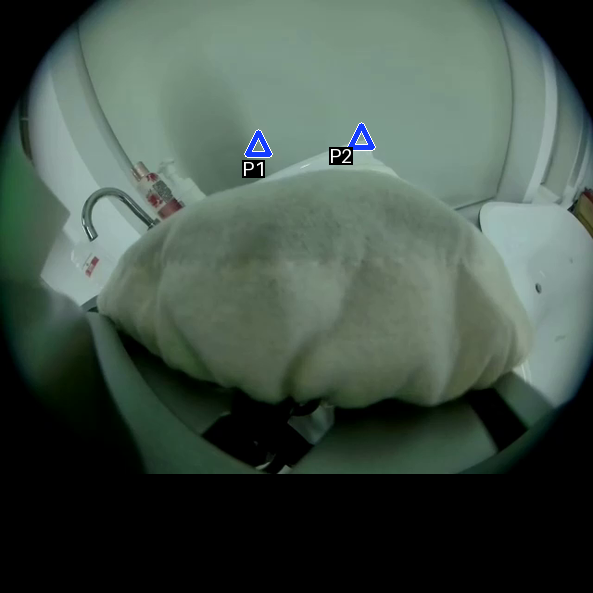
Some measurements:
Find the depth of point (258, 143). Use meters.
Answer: 0.331 m
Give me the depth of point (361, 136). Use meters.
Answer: 0.305 m
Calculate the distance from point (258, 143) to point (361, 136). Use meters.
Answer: 0.278 m
